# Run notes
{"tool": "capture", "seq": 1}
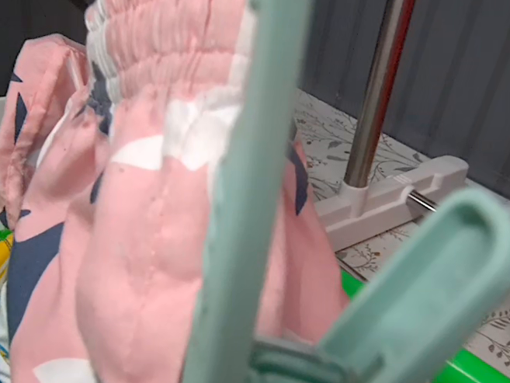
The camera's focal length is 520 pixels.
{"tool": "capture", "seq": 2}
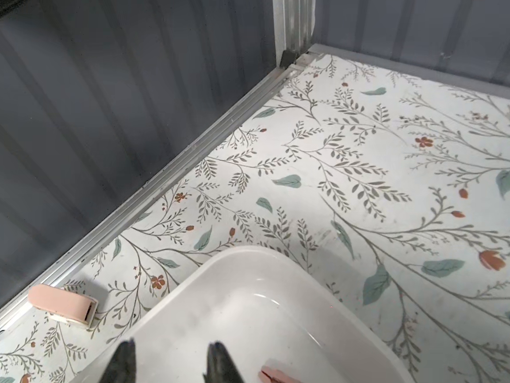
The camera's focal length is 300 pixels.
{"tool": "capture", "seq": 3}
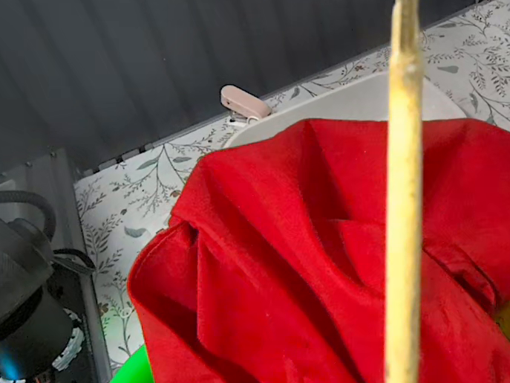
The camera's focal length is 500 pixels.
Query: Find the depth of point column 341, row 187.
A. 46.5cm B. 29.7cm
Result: B
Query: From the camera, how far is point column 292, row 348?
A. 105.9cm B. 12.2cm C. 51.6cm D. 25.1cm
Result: D
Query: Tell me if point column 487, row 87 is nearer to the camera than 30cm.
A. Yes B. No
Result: B
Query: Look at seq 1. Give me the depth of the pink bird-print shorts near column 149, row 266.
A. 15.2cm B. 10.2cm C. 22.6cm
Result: B
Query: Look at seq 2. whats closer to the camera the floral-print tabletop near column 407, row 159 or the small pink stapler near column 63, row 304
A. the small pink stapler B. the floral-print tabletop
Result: A
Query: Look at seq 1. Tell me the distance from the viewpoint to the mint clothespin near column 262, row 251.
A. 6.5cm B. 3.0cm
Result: A
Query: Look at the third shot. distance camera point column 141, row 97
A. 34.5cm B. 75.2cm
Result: B
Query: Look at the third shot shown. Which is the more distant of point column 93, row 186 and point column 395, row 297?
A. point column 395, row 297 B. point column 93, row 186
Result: B
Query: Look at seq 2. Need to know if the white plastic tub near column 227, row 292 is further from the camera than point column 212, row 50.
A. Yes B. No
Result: B
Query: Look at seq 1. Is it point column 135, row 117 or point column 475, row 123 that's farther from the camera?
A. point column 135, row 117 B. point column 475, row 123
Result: B
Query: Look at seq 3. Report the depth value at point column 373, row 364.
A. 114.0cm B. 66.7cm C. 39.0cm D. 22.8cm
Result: D
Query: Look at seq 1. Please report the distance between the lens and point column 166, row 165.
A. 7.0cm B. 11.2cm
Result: B
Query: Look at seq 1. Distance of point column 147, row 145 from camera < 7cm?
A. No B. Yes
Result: A
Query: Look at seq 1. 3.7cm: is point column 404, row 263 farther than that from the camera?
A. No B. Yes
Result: B
